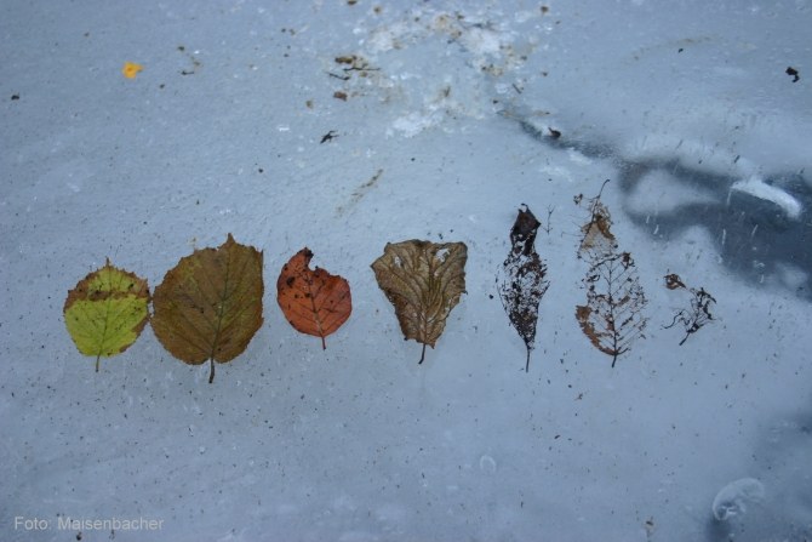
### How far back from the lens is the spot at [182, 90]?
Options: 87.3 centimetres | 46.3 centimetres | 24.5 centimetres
87.3 centimetres

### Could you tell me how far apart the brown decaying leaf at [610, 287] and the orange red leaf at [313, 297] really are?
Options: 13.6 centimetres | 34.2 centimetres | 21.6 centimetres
21.6 centimetres

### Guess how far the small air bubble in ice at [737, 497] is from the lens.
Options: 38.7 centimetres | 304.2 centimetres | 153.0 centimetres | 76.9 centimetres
76.9 centimetres

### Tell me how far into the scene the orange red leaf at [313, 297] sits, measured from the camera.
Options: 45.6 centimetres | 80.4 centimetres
80.4 centimetres

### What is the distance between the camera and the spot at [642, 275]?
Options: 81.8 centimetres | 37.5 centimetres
81.8 centimetres

